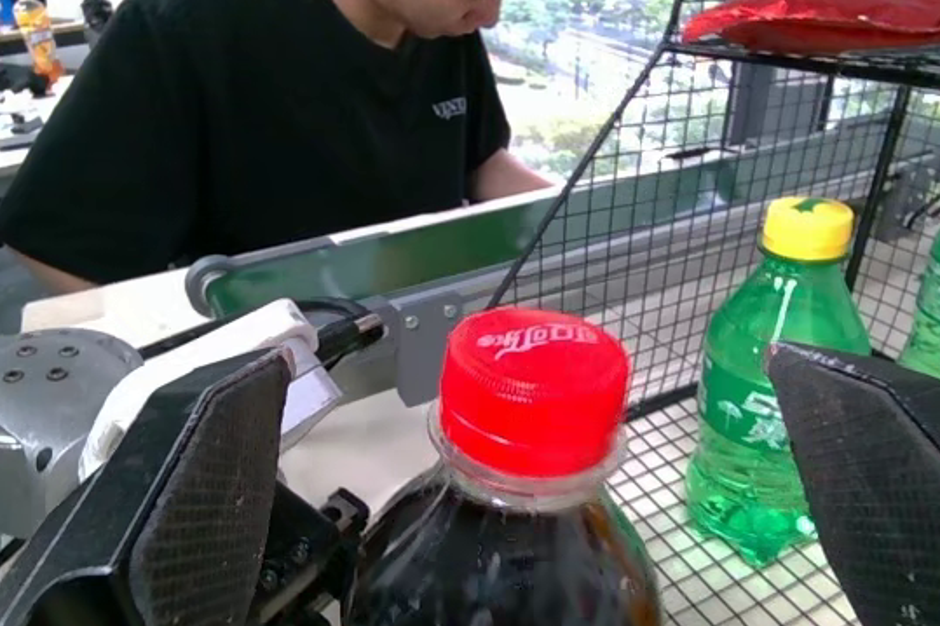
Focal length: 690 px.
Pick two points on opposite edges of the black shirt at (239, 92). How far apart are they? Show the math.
Physical span ~ 50.1 cm
Edge pixels: (41, 136), (481, 40)
Span in pixels = sqrt((481 - 41)**2 + (136 - 40)**2) = 450 px
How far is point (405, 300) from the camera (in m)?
0.381
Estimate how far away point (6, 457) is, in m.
0.194
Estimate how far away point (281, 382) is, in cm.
9.6
